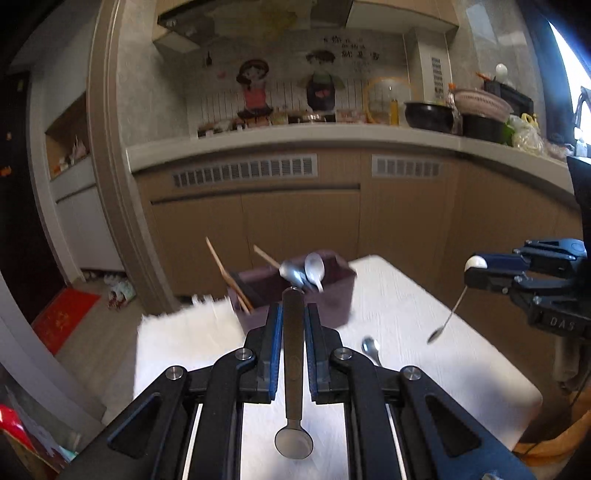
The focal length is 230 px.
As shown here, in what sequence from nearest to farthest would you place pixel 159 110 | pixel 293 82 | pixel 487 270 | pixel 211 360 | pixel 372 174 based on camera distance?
pixel 487 270, pixel 211 360, pixel 372 174, pixel 159 110, pixel 293 82

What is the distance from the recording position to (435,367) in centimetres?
27.4

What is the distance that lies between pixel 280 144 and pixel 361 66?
2.780ft

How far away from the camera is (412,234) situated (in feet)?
2.75

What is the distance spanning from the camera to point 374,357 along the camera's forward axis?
315 millimetres

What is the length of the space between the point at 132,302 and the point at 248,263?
3.060 feet

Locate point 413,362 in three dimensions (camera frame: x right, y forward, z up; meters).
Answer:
(0.187, 0.293, -0.175)

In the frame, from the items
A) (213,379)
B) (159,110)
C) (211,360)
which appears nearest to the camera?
(213,379)

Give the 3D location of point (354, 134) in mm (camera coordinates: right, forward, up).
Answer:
(197, 659, 381)

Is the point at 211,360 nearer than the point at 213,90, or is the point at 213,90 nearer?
the point at 211,360

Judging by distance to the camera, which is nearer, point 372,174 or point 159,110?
point 372,174

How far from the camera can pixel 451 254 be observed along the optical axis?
0.81 metres

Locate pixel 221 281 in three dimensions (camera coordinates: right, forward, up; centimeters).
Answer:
(-34.8, 104.6, -14.4)

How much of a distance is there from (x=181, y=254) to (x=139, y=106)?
77.5 centimetres

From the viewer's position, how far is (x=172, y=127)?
1035mm

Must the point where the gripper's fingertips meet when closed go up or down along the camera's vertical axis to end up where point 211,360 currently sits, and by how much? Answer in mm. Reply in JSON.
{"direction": "down", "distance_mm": 144}

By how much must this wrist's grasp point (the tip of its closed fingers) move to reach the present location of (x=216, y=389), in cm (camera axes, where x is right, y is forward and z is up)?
(-2.4, -7.2, -0.8)

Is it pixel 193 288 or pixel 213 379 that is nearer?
pixel 213 379

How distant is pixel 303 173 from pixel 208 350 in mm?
637

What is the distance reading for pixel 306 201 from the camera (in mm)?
815

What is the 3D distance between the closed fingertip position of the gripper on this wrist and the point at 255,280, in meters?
0.23

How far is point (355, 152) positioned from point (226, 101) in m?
0.93

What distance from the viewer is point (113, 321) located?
3.399 ft

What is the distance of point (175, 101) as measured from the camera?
1000 mm

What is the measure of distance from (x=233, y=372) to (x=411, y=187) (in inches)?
34.00

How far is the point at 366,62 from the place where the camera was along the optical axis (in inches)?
36.46

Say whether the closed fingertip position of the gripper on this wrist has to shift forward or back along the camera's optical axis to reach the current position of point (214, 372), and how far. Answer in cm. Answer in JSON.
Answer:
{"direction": "back", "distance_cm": 6.4}
